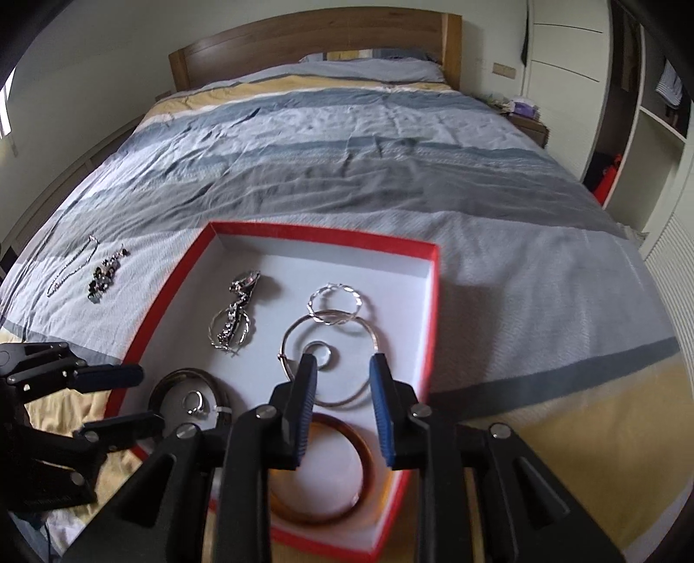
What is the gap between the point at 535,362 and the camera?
0.15m

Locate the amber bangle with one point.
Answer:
(324,519)

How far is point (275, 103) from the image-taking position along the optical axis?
2.446ft

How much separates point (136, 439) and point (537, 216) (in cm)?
43.7

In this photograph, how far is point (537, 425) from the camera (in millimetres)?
124

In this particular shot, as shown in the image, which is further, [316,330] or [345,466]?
[316,330]

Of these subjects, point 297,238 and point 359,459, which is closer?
point 359,459

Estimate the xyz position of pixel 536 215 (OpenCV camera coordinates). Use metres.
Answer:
(0.248, -0.099, 0.266)

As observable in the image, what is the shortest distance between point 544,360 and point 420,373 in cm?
10.1

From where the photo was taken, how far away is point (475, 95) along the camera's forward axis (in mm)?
1194

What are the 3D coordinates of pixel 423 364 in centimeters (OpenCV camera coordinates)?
(4.7, 4.2, 14.6)

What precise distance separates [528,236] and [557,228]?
2.55 inches

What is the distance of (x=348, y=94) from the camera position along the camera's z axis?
0.75 metres

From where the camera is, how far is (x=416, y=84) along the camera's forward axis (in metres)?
0.91

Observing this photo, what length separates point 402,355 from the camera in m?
0.18

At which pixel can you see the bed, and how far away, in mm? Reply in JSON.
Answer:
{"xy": [390, 142], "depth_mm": 414}

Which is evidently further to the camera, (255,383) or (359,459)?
(255,383)

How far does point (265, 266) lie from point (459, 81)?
168.6 cm

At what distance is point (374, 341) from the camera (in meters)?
0.18
